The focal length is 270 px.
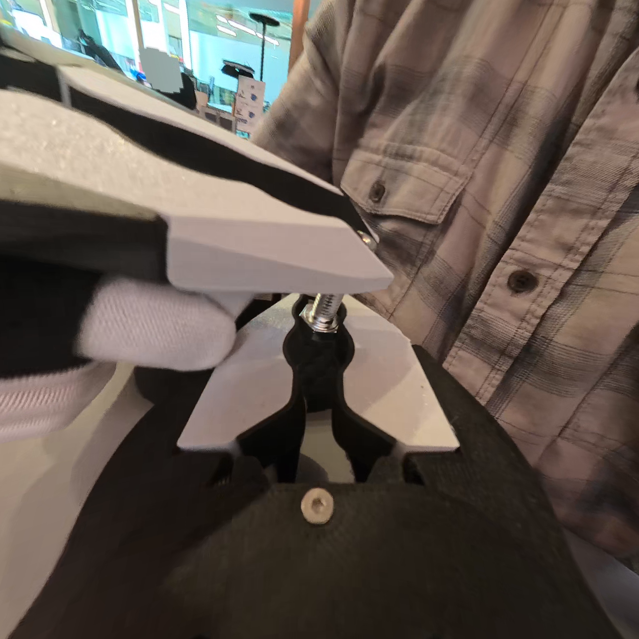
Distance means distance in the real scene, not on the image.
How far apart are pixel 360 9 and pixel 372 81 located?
0.039 m

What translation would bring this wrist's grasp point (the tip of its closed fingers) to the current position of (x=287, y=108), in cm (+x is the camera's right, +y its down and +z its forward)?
(-2.8, -17.0, 8.7)

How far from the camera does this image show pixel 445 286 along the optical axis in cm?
16.9

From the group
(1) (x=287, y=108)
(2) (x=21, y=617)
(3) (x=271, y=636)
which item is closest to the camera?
(3) (x=271, y=636)

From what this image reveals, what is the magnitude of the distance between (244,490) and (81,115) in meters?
0.079

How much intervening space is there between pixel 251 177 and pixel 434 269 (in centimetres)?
13.3

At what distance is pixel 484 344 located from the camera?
0.155 meters

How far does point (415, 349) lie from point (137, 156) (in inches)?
3.49

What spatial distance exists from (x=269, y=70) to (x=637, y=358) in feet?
19.612

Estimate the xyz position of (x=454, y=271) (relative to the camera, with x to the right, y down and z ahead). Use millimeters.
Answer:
(82, -29, 163)

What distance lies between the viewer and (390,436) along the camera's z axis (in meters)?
0.064

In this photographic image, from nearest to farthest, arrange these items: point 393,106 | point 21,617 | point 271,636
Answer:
point 271,636 < point 21,617 < point 393,106

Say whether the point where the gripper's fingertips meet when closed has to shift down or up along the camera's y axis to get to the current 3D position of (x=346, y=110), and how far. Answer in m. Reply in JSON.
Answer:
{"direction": "up", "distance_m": 0.146}

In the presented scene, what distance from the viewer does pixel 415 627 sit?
0.037 meters

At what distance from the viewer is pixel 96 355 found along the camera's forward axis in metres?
0.051

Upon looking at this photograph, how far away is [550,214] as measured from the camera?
129 mm

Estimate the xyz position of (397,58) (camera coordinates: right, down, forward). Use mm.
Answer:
(49, -164, 169)

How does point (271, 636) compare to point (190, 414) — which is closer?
point (271, 636)

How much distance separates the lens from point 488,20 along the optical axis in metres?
0.137

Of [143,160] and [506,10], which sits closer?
[143,160]

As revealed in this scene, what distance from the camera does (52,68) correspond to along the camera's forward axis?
6.6 cm

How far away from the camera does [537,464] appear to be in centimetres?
16.4

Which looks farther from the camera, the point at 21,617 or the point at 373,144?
the point at 373,144

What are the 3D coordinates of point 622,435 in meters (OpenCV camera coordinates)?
(0.159, 0.061, 0.141)

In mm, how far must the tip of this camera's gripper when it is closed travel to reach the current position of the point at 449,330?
91

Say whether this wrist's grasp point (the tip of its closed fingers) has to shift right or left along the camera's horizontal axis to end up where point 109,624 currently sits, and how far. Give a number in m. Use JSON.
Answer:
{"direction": "left", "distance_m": 0.029}

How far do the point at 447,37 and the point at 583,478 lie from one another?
27.1 cm
